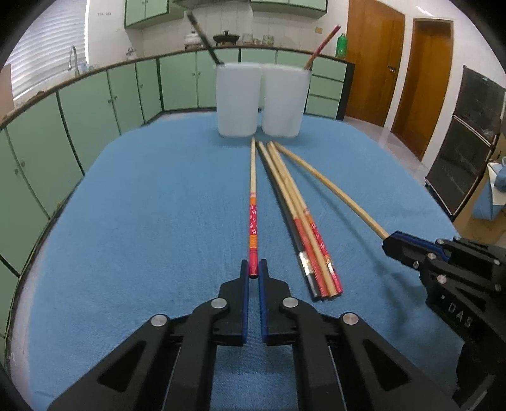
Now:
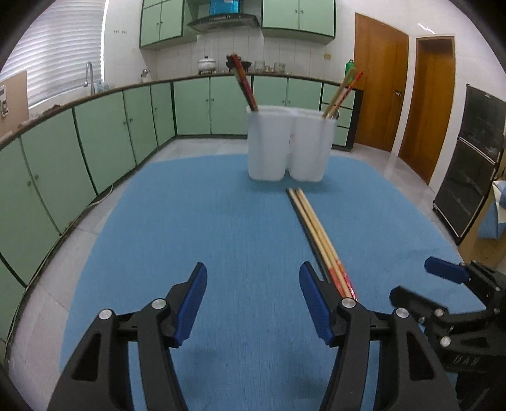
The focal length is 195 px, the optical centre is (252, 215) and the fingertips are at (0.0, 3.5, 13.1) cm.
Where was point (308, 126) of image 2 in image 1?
[278, 77]
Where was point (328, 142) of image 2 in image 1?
[302, 94]
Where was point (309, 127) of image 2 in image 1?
[280, 78]
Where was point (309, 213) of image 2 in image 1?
[277, 163]
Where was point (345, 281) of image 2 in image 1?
[313, 233]
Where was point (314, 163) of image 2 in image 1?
[288, 116]
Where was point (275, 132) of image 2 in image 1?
[243, 85]
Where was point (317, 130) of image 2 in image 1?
[288, 81]
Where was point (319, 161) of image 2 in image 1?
[293, 114]
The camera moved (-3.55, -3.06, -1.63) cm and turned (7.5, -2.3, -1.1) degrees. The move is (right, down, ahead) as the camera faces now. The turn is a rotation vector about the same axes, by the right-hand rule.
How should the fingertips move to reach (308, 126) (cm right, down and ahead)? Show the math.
In image 1: (278, 77)
Lens distortion: too large to triangulate
Estimated depth ~ 26.8 cm
Right of the camera ~ 8.6 cm
Down from the camera ~ -13.6 cm
From the fingertips = (right, down, depth) - fingertips = (8.6, -13.6, 26.8) - (0.0, 3.5, 13.1) = (8.6, -17.1, 13.7) cm
If I closed now, would that point be between the fingertips? no
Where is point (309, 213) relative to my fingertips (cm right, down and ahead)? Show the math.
In image 1: (277, 163)
Lens distortion: small
Without the rotation = (277, 163) rotated by (-7.5, 2.3, 1.1) degrees = (285, 190)
Disparity in x = 285 - 309 = -24 px
Pixels from centre = 285 - 252 = 33 px
Depth = (focal length * move right - pixels from centre * move ahead) / disparity = (195 * (-3.55) - 33 * (-1.63)) / (-24) = (-692.25 - (-53.79)) / (-24) = -638.46 / (-24) = 26.6 cm
Right of the camera ~ 8.0 cm
Down from the camera ~ -0.2 cm
From the fingertips = (right, down, depth) - fingertips = (8.0, -0.2, 26.6) - (0.0, 3.5, 13.1) = (8.0, -3.7, 13.5) cm
If I closed now, would that point be between the fingertips? no
